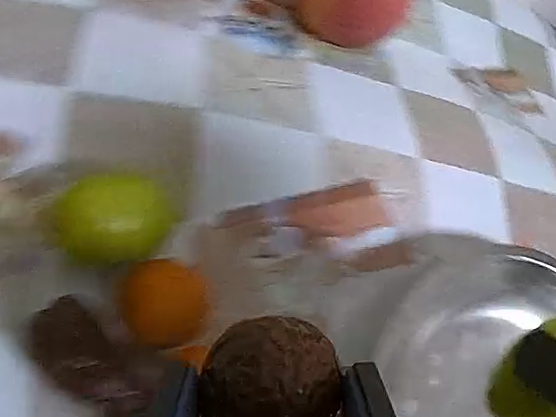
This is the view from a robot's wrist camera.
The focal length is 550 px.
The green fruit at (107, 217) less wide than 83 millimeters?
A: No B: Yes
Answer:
B
